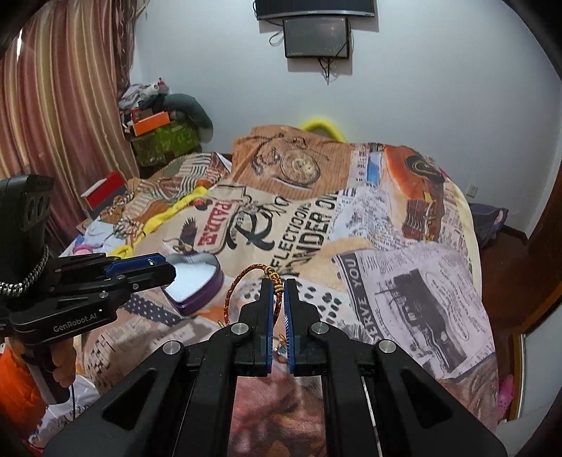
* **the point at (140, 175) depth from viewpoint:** 164.9 cm
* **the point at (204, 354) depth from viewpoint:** 6.5 cm
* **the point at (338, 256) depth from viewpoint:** 29.1 cm
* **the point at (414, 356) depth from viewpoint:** 17.3 cm
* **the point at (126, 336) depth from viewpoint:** 23.7 cm
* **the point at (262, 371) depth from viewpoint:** 6.5 cm
